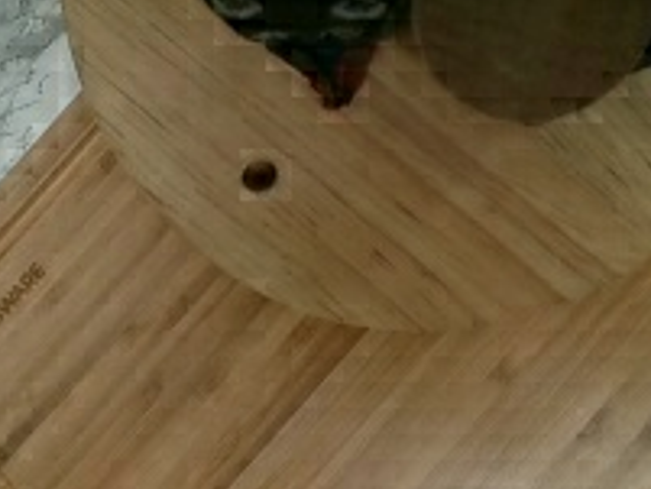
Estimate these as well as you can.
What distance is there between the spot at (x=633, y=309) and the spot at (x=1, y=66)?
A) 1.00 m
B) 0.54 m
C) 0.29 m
C)
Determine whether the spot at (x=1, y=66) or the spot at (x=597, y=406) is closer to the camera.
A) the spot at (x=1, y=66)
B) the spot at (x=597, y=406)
B)
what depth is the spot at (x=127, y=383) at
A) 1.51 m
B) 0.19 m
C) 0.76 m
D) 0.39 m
D)
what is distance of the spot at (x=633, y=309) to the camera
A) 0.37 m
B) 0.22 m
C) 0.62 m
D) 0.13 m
A)
